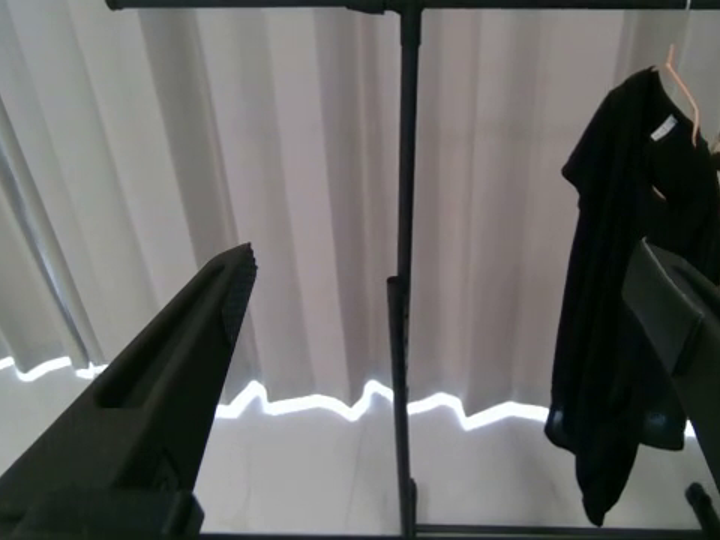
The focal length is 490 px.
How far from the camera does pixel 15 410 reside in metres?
1.54

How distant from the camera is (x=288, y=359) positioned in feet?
4.96

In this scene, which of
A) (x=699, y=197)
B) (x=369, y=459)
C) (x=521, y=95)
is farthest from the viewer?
(x=369, y=459)

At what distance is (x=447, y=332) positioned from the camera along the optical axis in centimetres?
138.9

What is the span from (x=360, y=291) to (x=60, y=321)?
958 mm

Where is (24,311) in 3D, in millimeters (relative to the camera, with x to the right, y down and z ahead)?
(-1036, 129, 1583)

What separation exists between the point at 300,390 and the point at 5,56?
113.0 centimetres

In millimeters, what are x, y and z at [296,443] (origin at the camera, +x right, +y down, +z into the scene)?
(-177, 490, 1385)

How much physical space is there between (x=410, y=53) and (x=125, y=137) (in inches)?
35.12

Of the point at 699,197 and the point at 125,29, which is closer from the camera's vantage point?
the point at 699,197

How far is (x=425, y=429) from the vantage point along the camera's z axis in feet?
4.55

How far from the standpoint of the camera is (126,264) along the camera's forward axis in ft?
4.61

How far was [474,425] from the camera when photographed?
1381 millimetres

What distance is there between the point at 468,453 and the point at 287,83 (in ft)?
3.45

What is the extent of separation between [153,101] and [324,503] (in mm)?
1054

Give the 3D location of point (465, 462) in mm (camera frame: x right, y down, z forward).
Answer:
(287, 522, 1285)

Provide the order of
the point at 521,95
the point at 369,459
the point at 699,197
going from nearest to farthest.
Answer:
the point at 699,197
the point at 521,95
the point at 369,459

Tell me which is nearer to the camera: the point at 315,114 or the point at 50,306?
the point at 315,114

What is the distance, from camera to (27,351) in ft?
5.48

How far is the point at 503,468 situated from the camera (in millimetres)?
1260

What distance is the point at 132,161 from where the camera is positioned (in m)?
1.24

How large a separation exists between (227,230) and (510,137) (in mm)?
759

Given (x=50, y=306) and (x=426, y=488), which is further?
(x=50, y=306)
